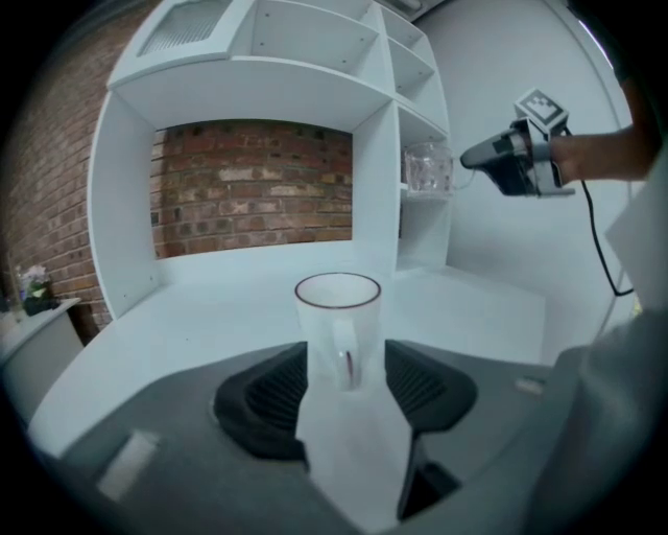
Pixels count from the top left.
Q1. How far from the camera would you say the spot at pixel (286, 228) is (metres)?
A1. 0.571

Q2. How far do you reckon the spot at pixel (294, 245) is from the spot at pixel (343, 341) (metres)?
A2. 0.466

Q3. What's the range from the camera to the spot at pixel (324, 148) (metres)?
A3. 0.552

